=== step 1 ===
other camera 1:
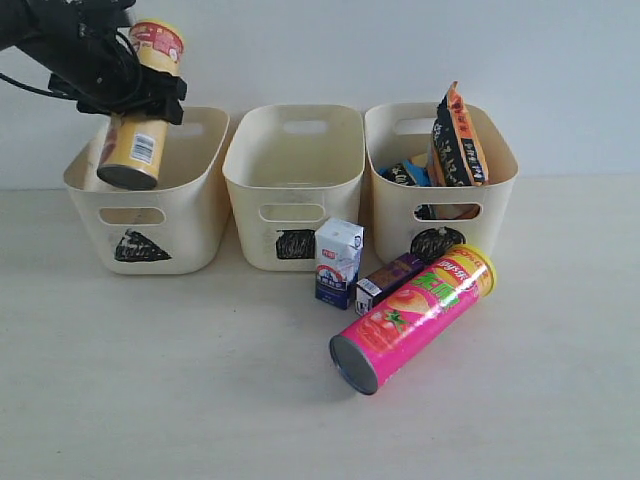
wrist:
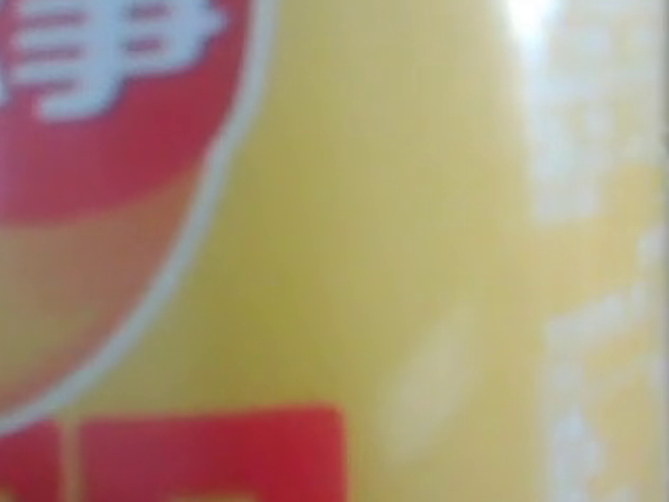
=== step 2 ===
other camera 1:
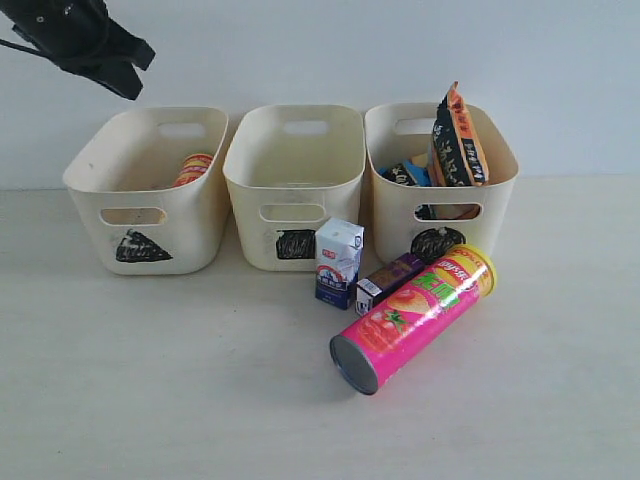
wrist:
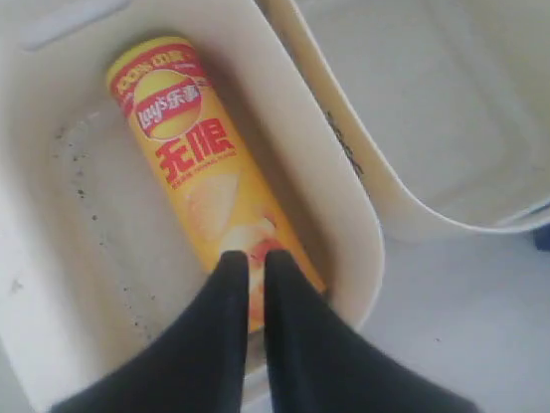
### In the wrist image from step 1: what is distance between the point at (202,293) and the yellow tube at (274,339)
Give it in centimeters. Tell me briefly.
Around 0.5 centimeters, point to point.

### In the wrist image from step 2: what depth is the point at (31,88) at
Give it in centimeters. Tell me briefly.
The point at (31,88) sits about 33.8 centimeters away.

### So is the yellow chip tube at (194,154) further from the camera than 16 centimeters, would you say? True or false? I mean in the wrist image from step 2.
true

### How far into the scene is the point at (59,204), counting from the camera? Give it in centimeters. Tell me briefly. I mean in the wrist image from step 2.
About 35.8 centimeters from the camera.

